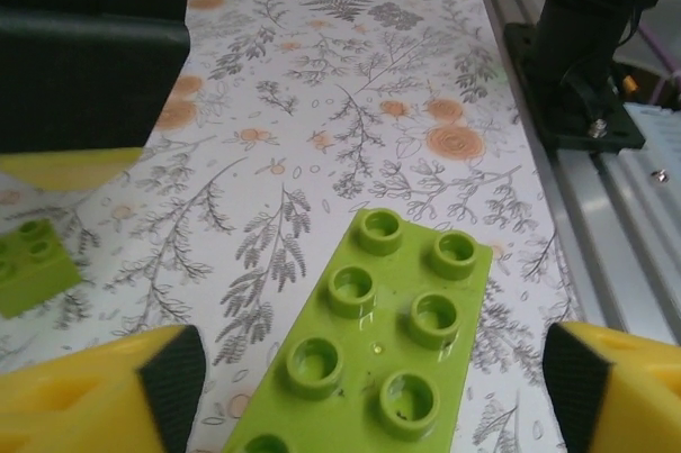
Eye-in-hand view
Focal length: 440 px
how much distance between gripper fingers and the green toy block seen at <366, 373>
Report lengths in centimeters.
about 2.1 cm
